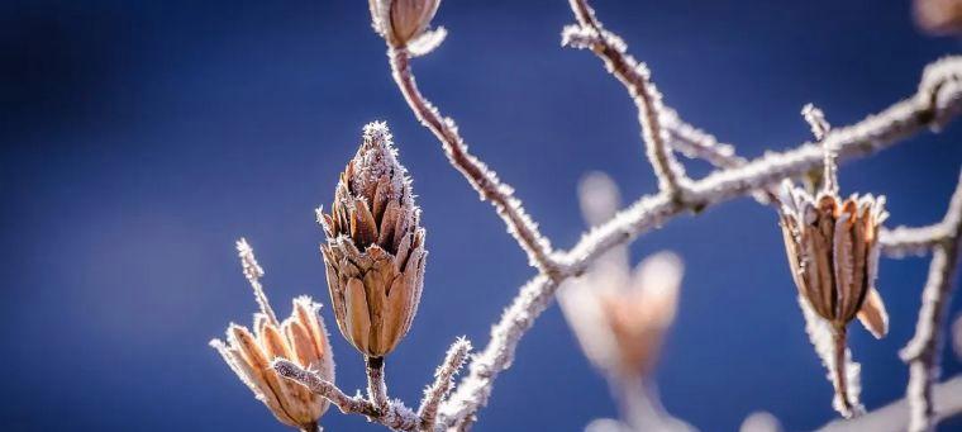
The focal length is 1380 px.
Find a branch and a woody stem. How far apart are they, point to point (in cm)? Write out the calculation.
Branch: at (474, 167), depth ~ 30.5 cm
Woody stem: at (841, 366), depth ~ 29.8 cm
Difference across the image ~ 9.0 cm
Depth difference = 30.5 - 29.8 = 0.7 cm
Distance = sqrt(difference across the image**2 + depth difference**2) = sqrt(9.0**2 + 0.7**2) = 9.0 cm
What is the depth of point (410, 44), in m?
0.296
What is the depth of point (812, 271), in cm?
29.2
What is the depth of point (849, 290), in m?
0.291
